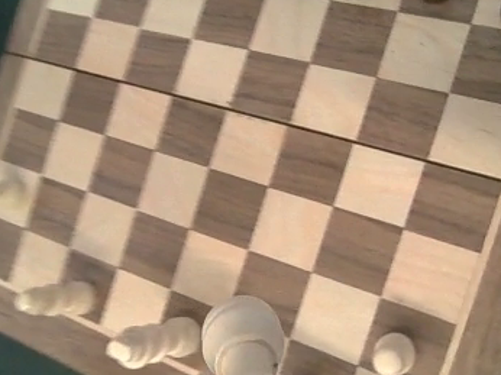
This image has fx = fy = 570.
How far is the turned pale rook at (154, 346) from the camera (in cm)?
22.2
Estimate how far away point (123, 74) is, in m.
0.284
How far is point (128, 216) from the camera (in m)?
0.276
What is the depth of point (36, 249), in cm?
29.3
